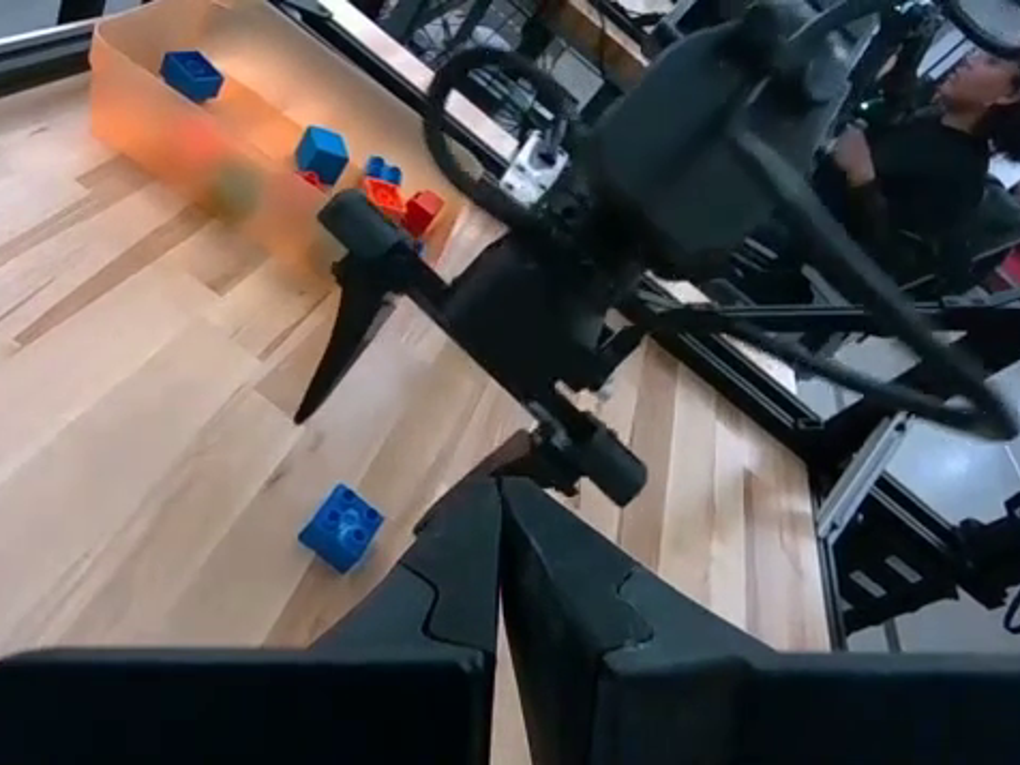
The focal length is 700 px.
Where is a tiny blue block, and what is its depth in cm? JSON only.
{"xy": [337, 534], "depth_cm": 35.4}
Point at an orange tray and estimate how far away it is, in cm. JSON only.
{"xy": [294, 86], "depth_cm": 58.6}
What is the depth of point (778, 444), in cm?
72.6
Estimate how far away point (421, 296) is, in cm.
30.0
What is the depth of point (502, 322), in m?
0.275
